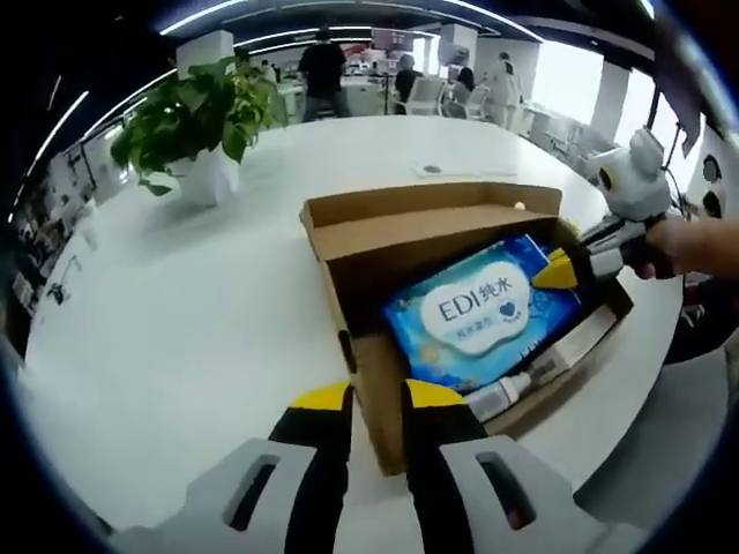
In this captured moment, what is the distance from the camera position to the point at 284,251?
1.043ft

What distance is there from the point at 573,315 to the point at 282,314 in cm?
30.6

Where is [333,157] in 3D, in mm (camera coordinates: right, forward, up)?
(-110, 537, 286)

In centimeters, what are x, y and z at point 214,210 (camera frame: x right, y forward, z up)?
(-32.9, 39.7, 13.0)

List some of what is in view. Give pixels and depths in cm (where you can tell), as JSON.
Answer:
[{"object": "potted plant", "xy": [196, 115], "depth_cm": 24.0}, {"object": "blue soft wipes pack", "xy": [485, 312], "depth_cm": 20.0}, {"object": "small white bottle", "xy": [502, 398], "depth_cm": 16.5}, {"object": "white table", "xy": [173, 323], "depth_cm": 23.2}, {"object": "open cardboard shoe box", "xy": [346, 237]}]

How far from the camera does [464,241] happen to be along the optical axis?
220mm

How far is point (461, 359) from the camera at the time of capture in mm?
185

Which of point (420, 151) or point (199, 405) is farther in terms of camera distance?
point (420, 151)

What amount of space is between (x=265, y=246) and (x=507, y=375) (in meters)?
0.34

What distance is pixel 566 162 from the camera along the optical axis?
9.833 ft

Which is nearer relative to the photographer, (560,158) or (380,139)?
(380,139)

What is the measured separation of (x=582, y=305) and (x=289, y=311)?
0.31m

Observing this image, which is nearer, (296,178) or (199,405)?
(199,405)

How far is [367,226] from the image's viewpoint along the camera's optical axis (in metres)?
0.28

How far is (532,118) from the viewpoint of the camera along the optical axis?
3.21 m

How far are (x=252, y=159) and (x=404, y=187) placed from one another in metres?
0.50

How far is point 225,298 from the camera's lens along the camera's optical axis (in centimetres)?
26.3

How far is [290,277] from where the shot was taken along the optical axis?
0.29 meters
